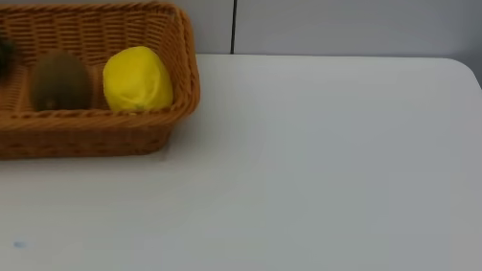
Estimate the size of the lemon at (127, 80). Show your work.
True span ~ 5.6 cm
Edge pixels: (103, 84), (169, 74)
Apparent span = sqrt((169 - 103)**2 + (84 - 74)**2) = 67 px
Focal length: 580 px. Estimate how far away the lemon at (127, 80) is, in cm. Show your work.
Distance from the camera = focal length * true span / apparent span = 580 * 5.6 / 67 = 48.5 cm
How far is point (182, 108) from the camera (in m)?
0.45
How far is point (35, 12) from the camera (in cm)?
53.1
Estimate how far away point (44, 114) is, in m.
0.43
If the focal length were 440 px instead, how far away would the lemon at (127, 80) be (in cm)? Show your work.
Distance from the camera = focal length * true span / apparent span = 440 * 5.6 / 67 = 36.8 cm
